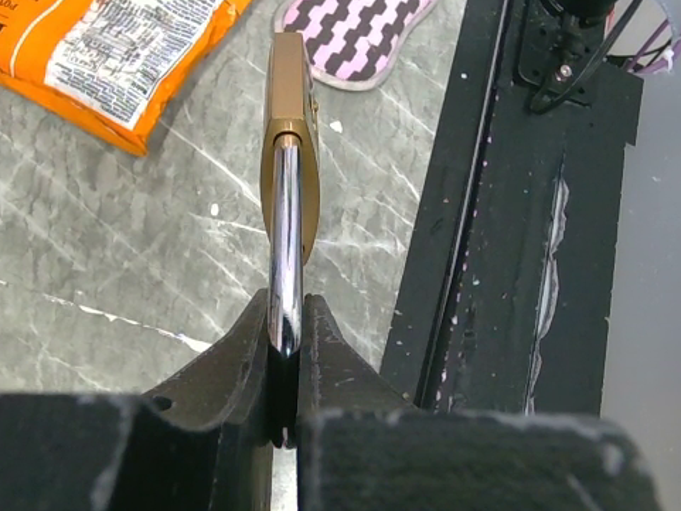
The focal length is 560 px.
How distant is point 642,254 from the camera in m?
0.428

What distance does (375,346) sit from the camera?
1.203ft

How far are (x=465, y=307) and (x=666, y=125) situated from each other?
0.246 meters

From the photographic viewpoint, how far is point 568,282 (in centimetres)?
40.6

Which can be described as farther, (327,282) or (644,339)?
(644,339)

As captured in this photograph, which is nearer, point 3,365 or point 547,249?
point 3,365

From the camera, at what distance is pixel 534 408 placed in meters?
0.378

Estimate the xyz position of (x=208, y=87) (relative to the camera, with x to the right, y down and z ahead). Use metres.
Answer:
(-0.092, -0.117, 0.378)

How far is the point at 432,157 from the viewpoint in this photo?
0.412 meters

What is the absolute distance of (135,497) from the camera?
3.6 cm

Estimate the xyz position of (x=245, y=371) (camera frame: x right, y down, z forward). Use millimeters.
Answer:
(-15, 19, 90)

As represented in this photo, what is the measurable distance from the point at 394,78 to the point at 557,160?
140mm

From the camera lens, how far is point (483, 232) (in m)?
0.402

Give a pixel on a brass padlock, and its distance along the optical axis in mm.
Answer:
[292,138], 136 mm

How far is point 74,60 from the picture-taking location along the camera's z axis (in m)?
0.319

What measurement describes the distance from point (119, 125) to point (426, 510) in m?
0.335

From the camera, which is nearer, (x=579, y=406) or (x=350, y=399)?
(x=350, y=399)

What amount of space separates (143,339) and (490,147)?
0.281m
